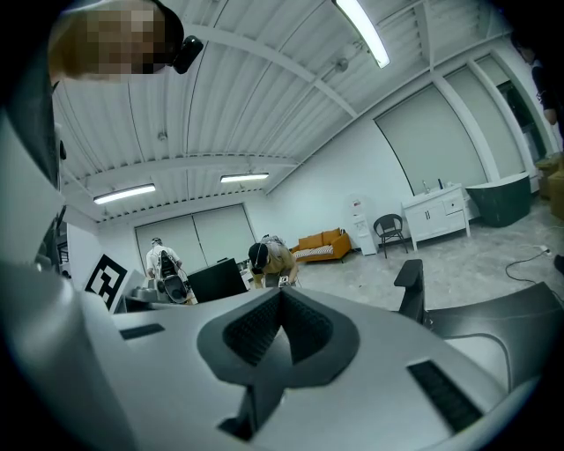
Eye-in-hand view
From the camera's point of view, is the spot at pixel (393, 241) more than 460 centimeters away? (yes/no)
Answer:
no
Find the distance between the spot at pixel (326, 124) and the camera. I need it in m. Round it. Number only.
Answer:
2.43
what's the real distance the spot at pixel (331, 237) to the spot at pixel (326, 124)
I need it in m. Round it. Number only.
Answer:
2.61
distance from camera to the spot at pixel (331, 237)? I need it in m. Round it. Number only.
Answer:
3.16
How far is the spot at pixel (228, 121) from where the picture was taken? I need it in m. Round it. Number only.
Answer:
1.63
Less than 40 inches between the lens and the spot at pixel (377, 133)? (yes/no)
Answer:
no
